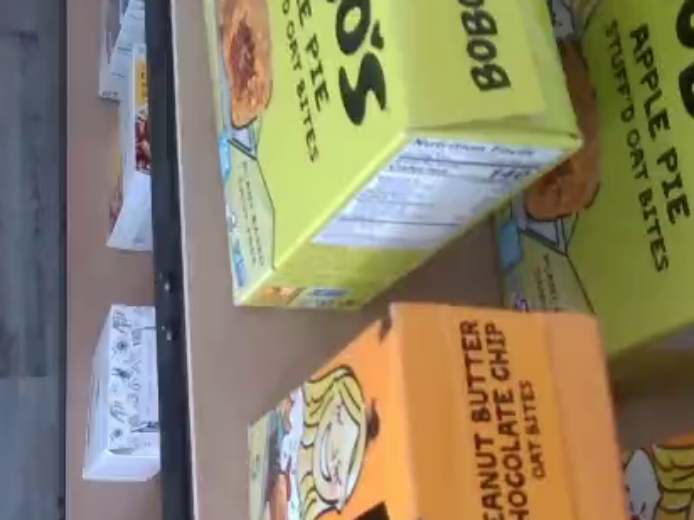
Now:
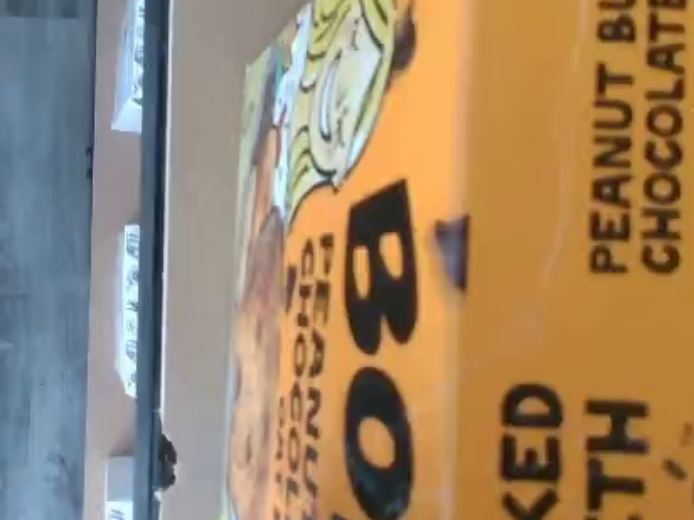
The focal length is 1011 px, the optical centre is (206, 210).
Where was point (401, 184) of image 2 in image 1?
[382, 504]
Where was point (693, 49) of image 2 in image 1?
[520, 423]
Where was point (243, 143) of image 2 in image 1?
[253, 485]
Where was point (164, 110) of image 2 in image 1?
[188, 463]
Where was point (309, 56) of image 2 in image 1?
[306, 424]
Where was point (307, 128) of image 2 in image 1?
[311, 473]
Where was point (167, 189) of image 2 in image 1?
out of view
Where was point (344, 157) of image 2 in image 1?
[342, 491]
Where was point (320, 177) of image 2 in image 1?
[326, 505]
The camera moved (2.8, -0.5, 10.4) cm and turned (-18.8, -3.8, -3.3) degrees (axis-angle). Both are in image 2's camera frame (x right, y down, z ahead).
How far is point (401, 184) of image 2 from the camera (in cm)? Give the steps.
Same point in image 1: (382, 504)
Lens distortion: small
Without the rotation = (382, 504) rotated by (18.8, 3.8, 3.3) degrees = (436, 177)
Disparity in x = 436 - 401 = 35 px
Pixels from centre = 436 - 206 = 230 px
Depth = (focal length · move right - pixels from centre · move ahead) / disparity = (1011 · 2.8 - 230 · 10.4) / 35 = (2830.8 - 2392) / 35 = 438.8 / 35 = 12.5 cm
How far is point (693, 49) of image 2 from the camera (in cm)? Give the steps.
Same point in image 1: (520, 423)
Lens distortion: small
Without the rotation = (520, 423) rotated by (18.8, 3.8, 3.3) degrees = (586, 108)
Disparity in x = 586 - 693 = -107 px
Pixels from centre = 586 - 206 = 380 px
Depth = (focal length · move right - pixels from centre · move ahead) / disparity = (1011 · 2.8 - 380 · 10.4) / (-107) = (2830.8 - 3952) / (-107) = -1121.2 / (-107) = 10.5 cm
